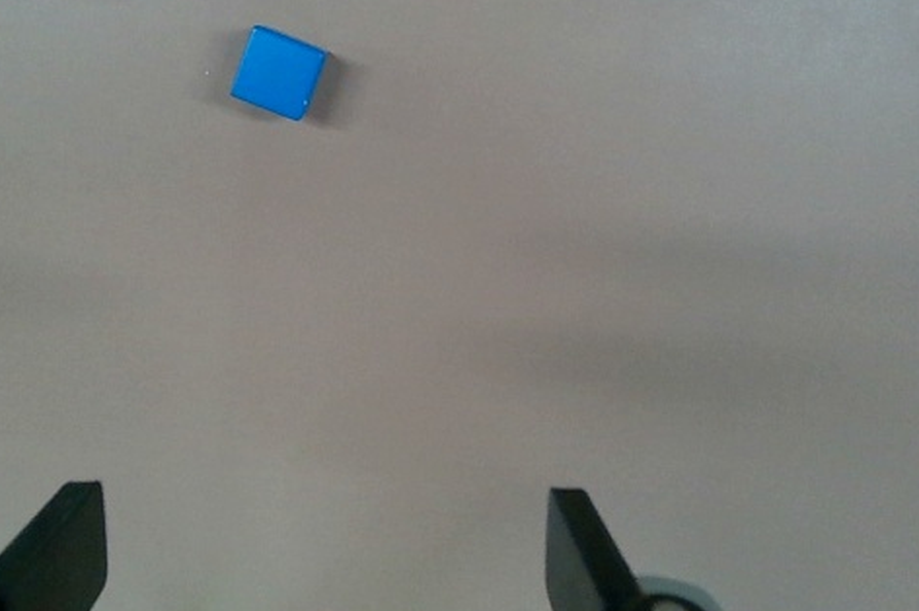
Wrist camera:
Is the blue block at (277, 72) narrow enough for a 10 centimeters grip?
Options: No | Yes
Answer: Yes
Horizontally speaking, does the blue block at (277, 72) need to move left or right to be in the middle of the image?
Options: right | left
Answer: right
